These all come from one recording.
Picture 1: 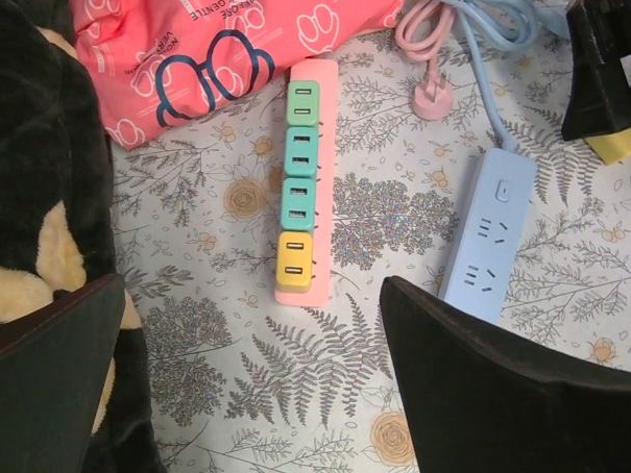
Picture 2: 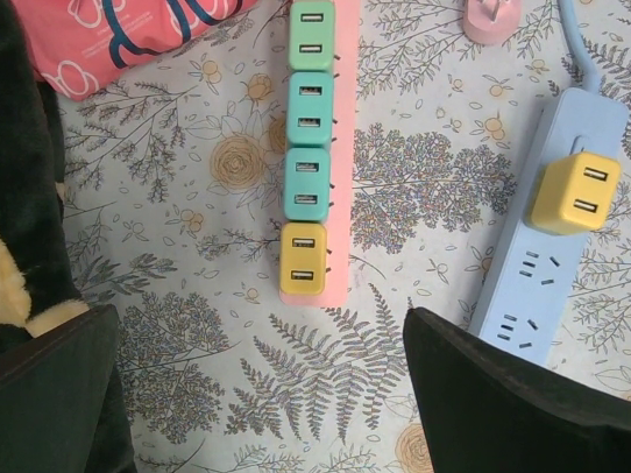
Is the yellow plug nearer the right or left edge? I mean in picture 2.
Right
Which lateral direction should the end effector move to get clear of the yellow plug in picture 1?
Left
